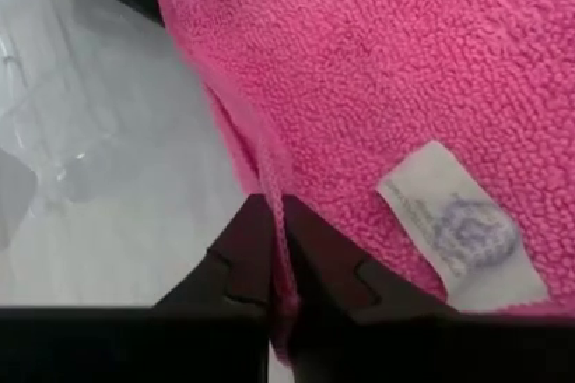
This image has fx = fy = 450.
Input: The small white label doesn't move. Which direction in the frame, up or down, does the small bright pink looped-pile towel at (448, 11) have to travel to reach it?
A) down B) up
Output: A
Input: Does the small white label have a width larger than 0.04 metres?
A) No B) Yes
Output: A
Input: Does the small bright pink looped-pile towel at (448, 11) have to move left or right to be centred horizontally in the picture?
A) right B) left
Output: B
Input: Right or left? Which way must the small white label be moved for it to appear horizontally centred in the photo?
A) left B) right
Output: A
